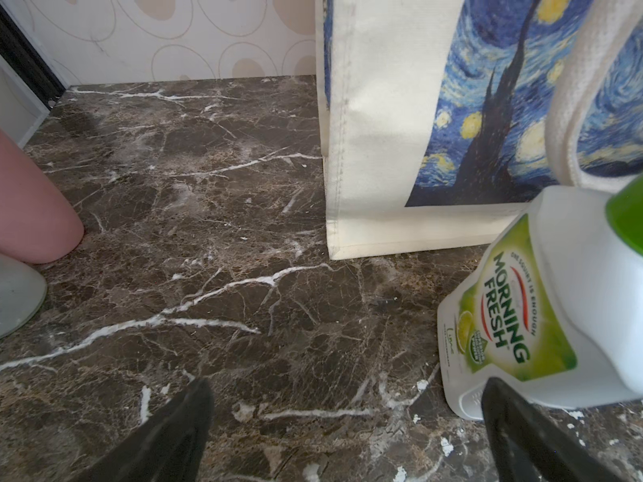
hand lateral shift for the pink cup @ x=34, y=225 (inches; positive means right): -10.5
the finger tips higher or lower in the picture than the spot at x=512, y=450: higher
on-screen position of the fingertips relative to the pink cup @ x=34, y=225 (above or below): below
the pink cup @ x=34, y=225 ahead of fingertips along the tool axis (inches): 5.9
